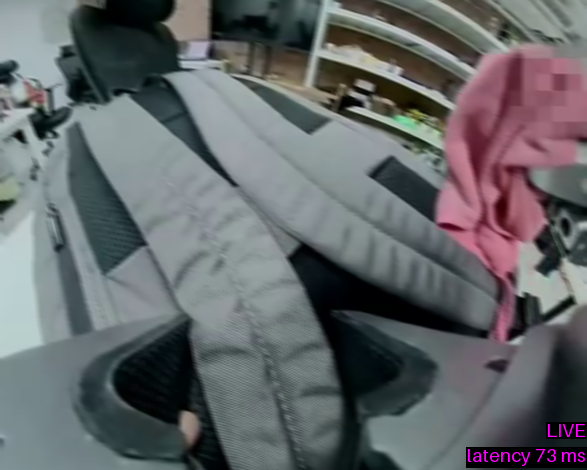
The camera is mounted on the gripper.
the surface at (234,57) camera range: 1.9m
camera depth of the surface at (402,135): 2.2m
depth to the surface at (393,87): 1.9m
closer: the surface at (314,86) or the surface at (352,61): the surface at (352,61)
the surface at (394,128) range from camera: 2.2m
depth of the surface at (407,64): 1.7m
